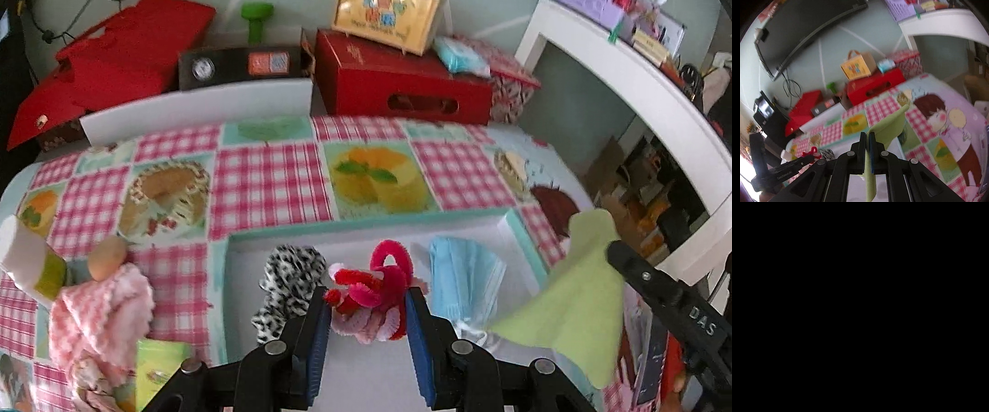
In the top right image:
From where this photo was taken, how far away is the surface at (808, 114) (mm)? Number only.
=> 522
At what distance from the camera does the surface at (804, 140) appear (mm)? Number only.
=> 478
The surface at (938, 63) is how far from the camera (mm)? Number only.
=> 660
Which has the larger depth value, the surface at (910, 152) or the surface at (909, 108)?
=> surface at (909, 108)
Which one is farther, camera-wise: the surface at (879, 126) or the surface at (835, 71)?
=> surface at (835, 71)
Compute the norm of the vector from the surface at (835, 71) to the surface at (879, 126). Answer in mm. Number only.
=> 698
